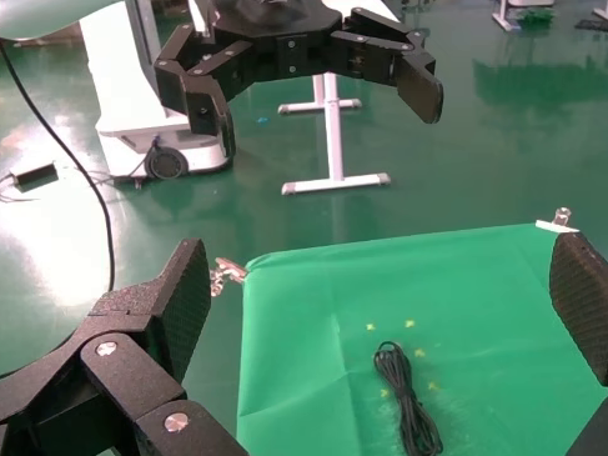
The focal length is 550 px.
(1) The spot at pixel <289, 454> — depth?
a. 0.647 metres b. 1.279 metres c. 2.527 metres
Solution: a
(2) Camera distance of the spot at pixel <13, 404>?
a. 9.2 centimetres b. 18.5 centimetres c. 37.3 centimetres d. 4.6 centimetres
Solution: a
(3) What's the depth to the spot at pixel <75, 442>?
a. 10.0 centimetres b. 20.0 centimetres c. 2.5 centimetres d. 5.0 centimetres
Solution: a
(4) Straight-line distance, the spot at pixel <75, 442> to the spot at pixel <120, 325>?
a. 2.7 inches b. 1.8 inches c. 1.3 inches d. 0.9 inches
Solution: d
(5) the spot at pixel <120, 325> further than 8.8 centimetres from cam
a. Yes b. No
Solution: a
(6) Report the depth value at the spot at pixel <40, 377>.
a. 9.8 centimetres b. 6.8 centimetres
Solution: a
